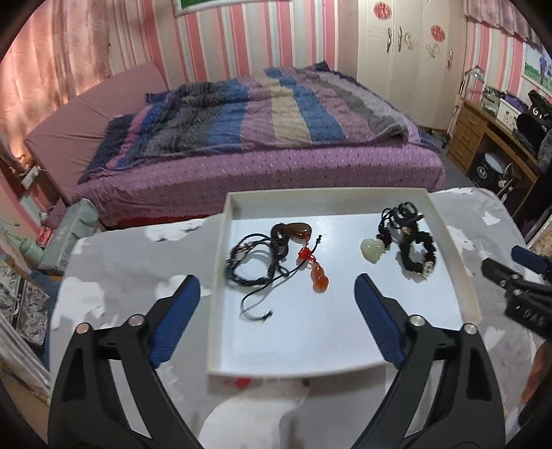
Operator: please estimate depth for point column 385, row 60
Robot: approximately 59.2 inches
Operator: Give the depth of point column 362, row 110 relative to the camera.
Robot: approximately 42.6 inches
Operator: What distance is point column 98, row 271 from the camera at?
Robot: approximately 10.1 inches
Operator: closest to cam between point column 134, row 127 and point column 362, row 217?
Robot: point column 362, row 217
